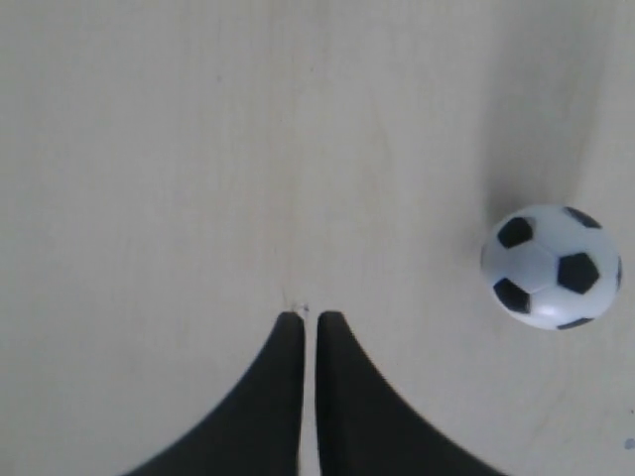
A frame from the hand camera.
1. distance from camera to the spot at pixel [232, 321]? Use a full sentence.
The spot at pixel [232, 321] sits 16.2 cm from the camera.
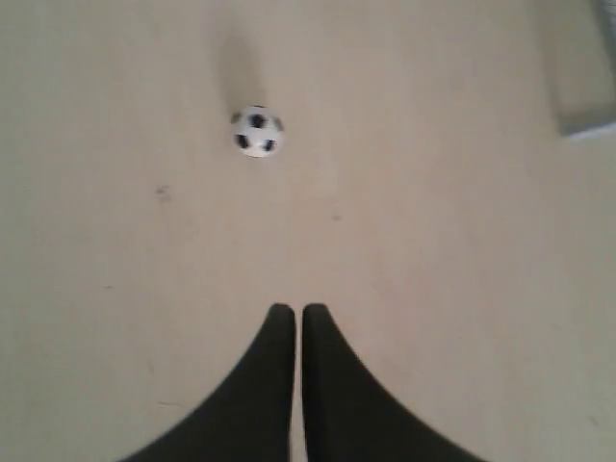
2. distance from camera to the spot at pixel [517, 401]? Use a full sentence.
The spot at pixel [517, 401] sits 37.6 cm from the camera.
